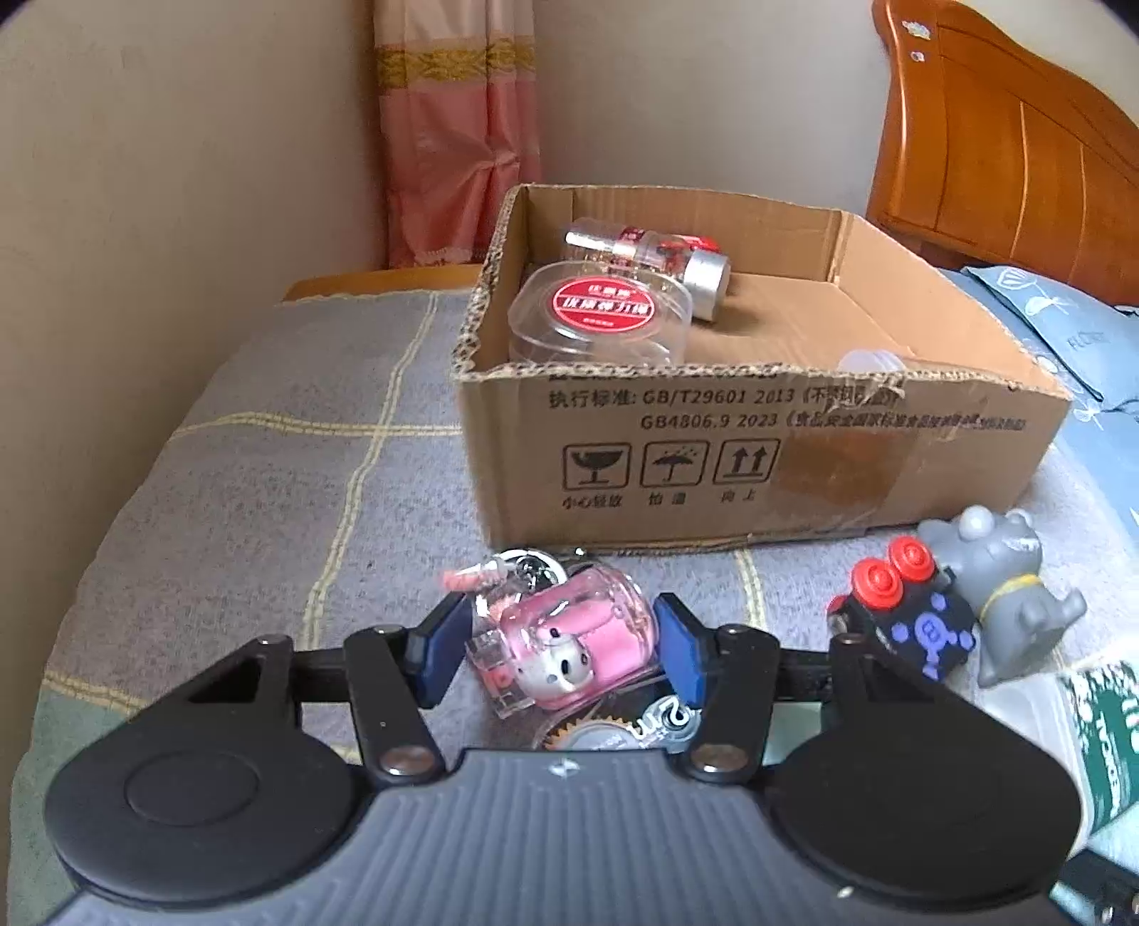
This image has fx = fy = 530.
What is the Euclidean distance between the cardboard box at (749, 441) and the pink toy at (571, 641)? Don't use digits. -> eight centimetres
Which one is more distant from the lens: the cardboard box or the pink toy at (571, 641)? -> the cardboard box
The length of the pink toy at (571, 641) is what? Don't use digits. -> five centimetres
